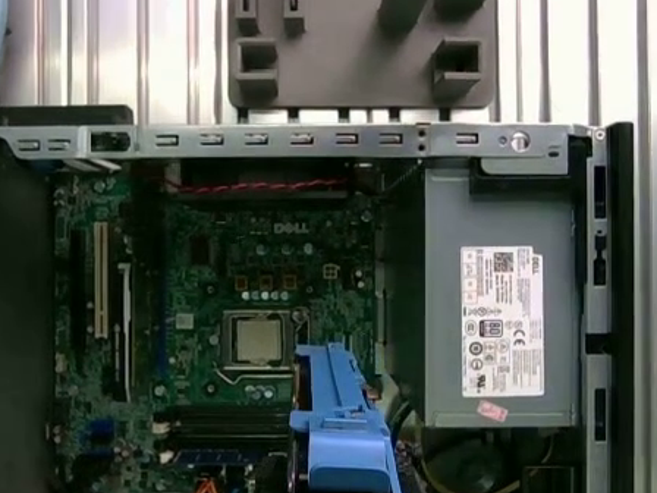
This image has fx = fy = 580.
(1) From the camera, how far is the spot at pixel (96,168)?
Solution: About 41 cm.
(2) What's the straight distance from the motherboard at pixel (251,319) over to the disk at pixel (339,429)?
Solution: My estimate is 30 cm.
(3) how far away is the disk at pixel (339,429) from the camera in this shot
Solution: 14 cm, roughly.
